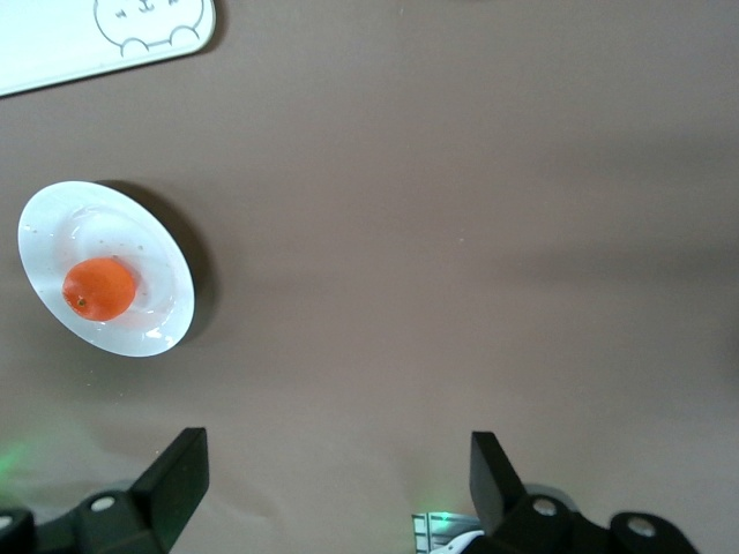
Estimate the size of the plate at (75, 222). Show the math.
Real size ≈ 22.4 cm
Opposite edges: (34, 196), (178, 340)
Size in pixels = √((178 - 34)² + (340 - 196)²) = 204 px
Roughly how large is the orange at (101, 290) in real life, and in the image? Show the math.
Real size ≈ 7.3 cm
Opposite edges: (76, 265), (122, 312)
Size in pixels = √((122 - 76)² + (312 - 265)²) = 66 px
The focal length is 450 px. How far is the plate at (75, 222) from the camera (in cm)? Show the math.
Depth = focal length · real size / size in pixels = 450 · 22.4 / 204 = 49.4 cm
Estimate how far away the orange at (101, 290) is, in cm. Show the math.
Depth = focal length · real size / size in pixels = 450 · 7.3 / 66 = 49.8 cm
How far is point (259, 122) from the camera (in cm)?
44.2
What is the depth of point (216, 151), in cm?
46.3
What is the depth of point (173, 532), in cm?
12.6
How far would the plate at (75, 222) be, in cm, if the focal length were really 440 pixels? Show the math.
Depth = focal length · real size / size in pixels = 440 · 22.4 / 204 = 48.3 cm
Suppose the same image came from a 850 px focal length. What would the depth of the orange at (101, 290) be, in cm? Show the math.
Depth = focal length · real size / size in pixels = 850 · 7.3 / 66 = 94.0 cm
